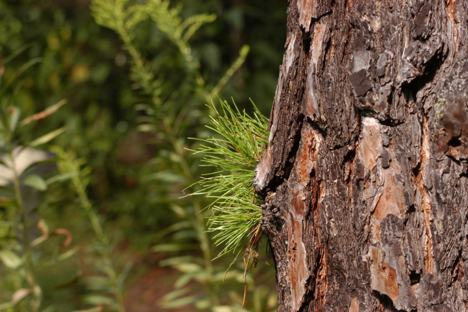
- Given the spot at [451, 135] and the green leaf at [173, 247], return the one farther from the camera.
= green leaf at [173, 247]
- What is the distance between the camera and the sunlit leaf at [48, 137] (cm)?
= 99.3
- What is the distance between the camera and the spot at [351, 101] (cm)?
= 64.4
